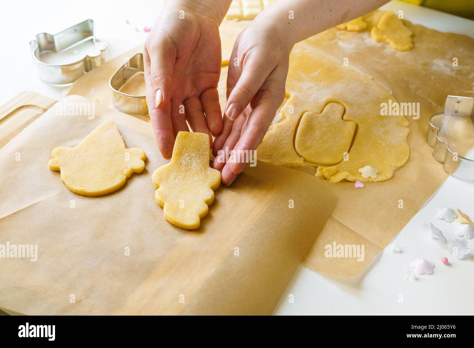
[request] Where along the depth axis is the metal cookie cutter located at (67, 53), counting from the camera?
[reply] 85.3 centimetres
